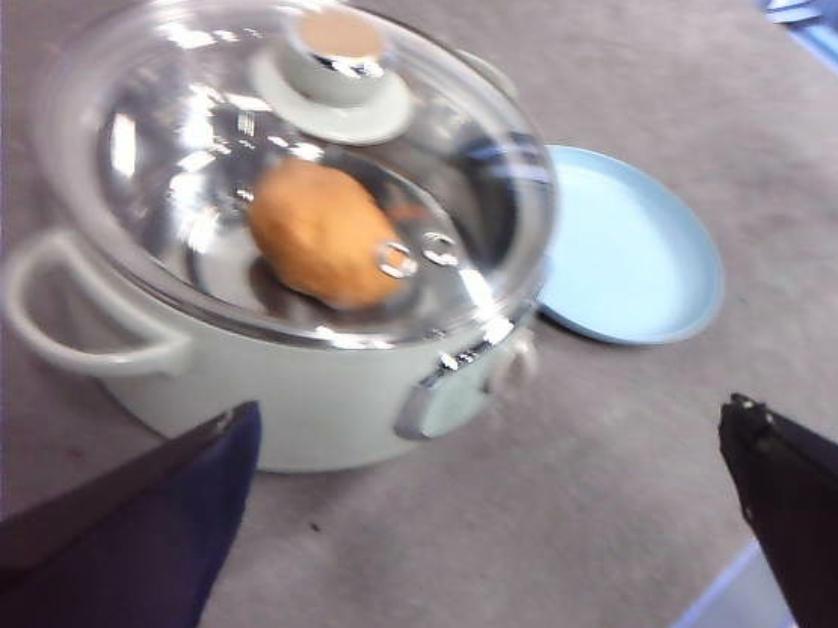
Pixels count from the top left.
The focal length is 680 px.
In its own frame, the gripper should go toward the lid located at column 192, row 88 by 162 millimeters to the left and 40 millimeters up.
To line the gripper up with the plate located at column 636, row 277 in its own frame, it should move 113 millimeters to the right and 116 millimeters down.
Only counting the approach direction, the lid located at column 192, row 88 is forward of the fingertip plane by 269 millimeters.
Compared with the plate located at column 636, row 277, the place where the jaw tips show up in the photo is lower.
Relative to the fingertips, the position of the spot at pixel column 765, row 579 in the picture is lower.
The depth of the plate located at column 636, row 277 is 545 millimeters.
